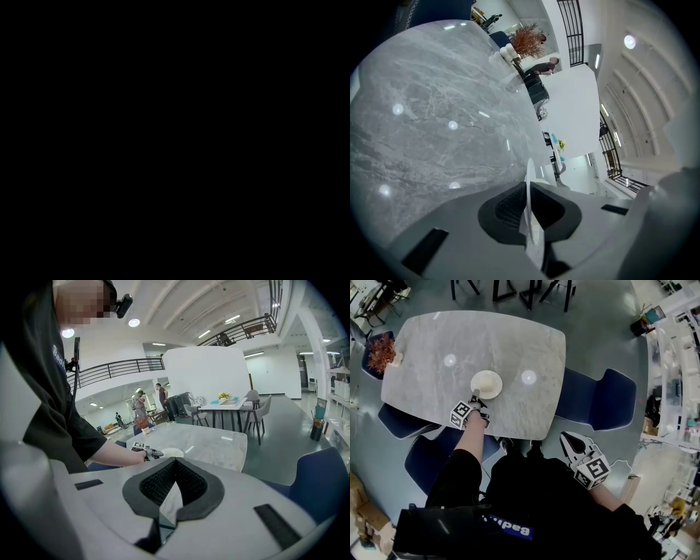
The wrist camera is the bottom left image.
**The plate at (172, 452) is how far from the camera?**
About 49 cm

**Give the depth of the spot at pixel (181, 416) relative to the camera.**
About 397 cm

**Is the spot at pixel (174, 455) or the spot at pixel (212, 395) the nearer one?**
The spot at pixel (174, 455)

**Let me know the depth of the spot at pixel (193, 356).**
About 299 cm

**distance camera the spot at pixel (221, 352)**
About 220 cm

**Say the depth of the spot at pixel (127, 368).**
About 348 cm

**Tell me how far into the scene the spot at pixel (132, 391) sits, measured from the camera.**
About 539 cm

